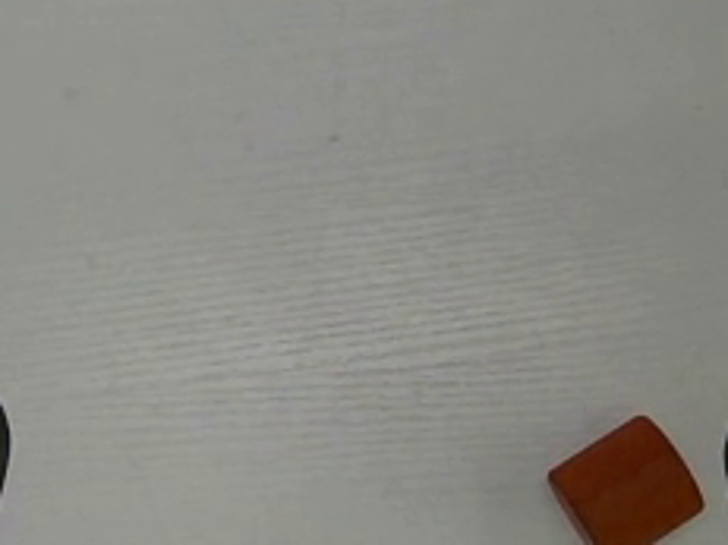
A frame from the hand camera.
Looking at the small red-orange block, how wide is it? -> 30 mm
Work out how far the small red-orange block is from the camera's viewpoint. -> 305 mm
